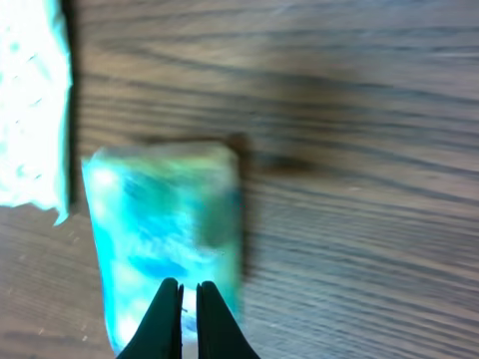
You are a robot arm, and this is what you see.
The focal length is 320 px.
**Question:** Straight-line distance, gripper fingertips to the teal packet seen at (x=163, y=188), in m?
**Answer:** 0.042 metres

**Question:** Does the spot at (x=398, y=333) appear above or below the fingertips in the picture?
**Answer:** below

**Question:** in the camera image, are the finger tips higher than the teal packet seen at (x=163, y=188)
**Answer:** no

